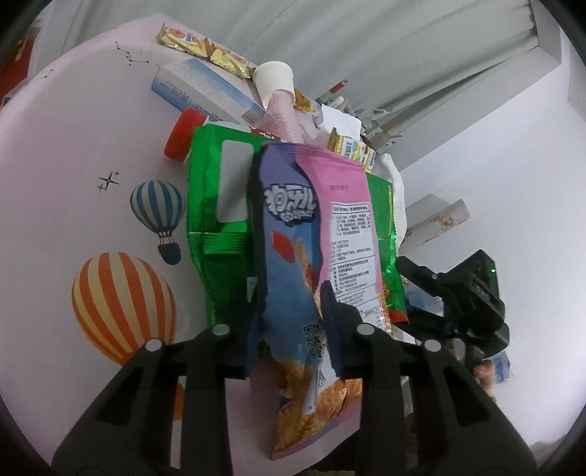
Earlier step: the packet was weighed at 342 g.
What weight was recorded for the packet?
342 g
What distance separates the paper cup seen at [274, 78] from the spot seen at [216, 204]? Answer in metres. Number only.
0.298
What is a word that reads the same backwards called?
A palindrome
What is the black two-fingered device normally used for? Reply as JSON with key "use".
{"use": "gripping and picking up objects"}
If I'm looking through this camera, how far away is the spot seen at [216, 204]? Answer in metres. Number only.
0.118
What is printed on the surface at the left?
Hot-air balloons
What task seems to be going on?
A gripper seems to be picking up or moving a colourful packet.
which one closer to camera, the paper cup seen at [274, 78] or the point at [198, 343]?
point at [198, 343]
